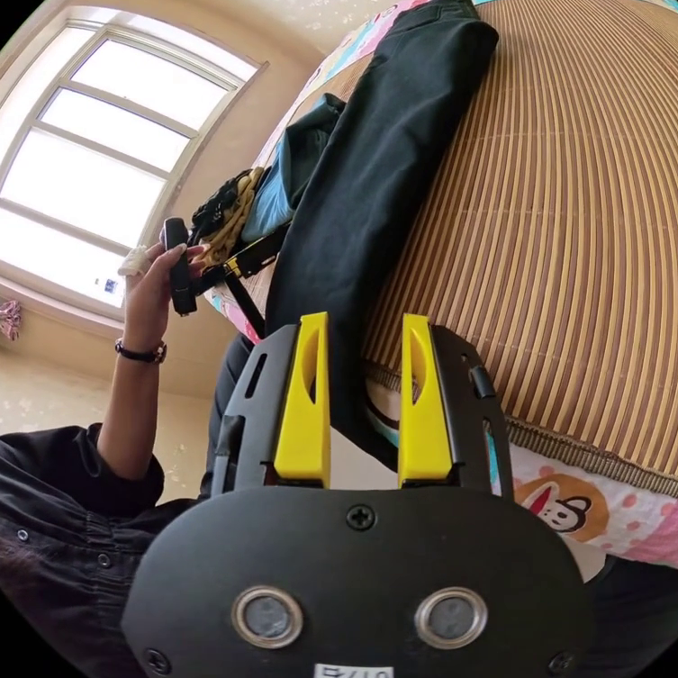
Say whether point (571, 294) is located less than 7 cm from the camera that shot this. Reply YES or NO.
NO

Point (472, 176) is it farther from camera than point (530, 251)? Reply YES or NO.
YES

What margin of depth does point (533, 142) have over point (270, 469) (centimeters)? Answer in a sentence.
Point (533, 142) is more remote from the camera than point (270, 469) by 5.5 cm.

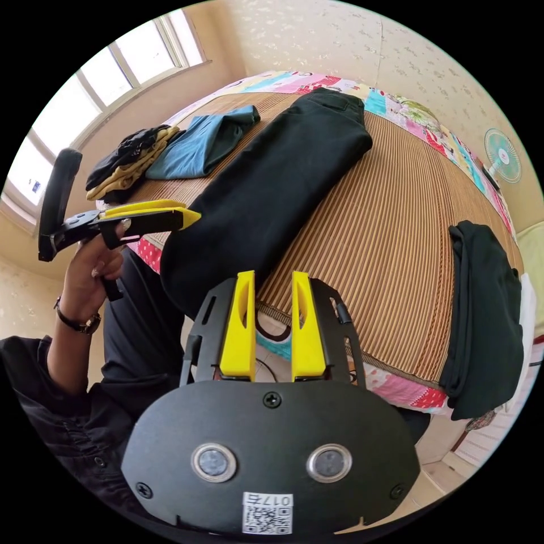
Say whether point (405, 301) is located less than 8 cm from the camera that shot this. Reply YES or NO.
NO

